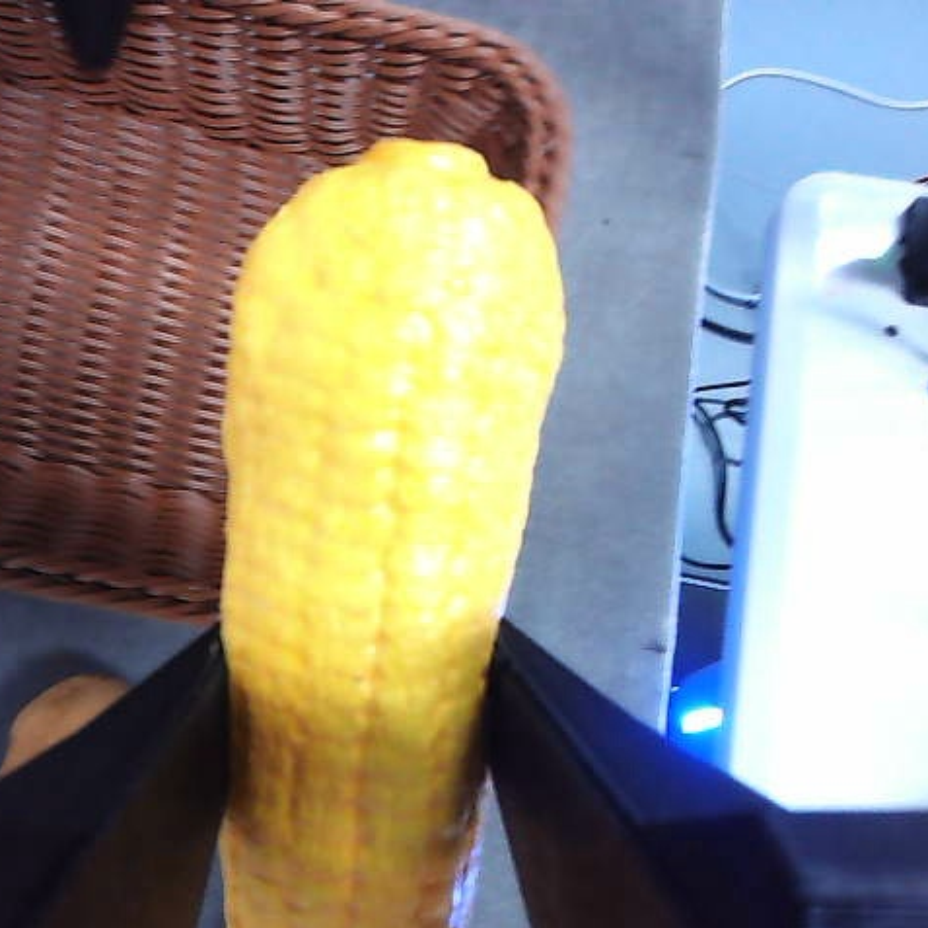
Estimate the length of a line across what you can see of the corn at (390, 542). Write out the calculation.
True span: about 3.7 cm
Opposite edges: (226, 529), (519, 553)
Apparent span = sqrt((519 - 226)^2 + (553 - 529)^2) = 294 px
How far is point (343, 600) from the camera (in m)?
0.100
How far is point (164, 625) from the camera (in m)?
0.378
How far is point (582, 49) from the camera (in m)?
0.462
